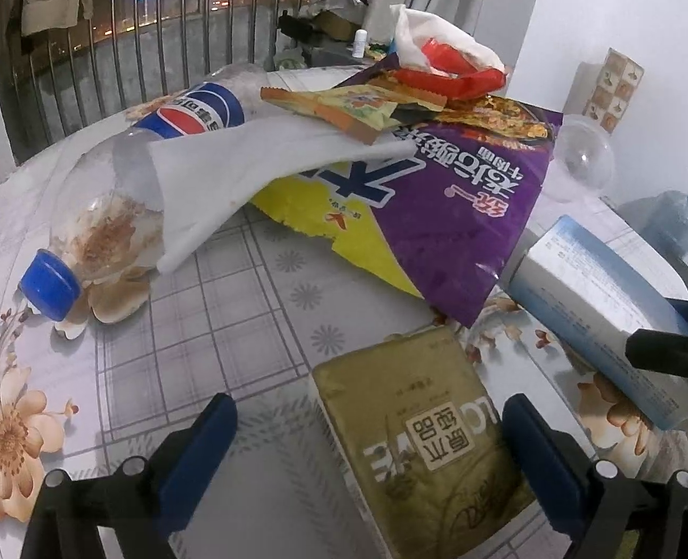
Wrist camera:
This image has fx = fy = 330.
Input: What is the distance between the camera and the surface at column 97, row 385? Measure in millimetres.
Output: Around 109 mm
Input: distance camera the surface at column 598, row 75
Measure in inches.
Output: Around 39 in
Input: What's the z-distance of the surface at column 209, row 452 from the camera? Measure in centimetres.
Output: Around 8 cm
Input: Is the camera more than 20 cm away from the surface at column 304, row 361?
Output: No
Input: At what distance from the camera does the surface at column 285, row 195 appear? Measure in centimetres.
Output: Around 17 cm
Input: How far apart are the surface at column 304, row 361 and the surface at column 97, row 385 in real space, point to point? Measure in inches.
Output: Around 4 in
